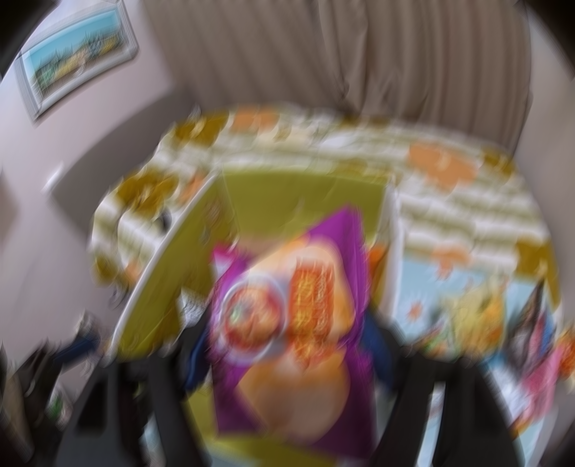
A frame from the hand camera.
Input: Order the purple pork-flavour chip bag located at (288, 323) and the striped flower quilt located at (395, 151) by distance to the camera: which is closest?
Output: The purple pork-flavour chip bag.
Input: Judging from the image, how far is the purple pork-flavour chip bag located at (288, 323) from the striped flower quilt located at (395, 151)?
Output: 83.6 cm.
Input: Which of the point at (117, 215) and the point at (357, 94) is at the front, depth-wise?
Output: The point at (117, 215).
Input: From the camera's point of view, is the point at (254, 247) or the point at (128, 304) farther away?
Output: The point at (254, 247).
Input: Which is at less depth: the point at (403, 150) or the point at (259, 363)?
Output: The point at (259, 363).
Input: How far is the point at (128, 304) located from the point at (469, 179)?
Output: 96.0 cm.
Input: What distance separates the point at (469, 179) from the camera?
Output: 56.8 cm.
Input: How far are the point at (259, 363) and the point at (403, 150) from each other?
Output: 86.5 cm.
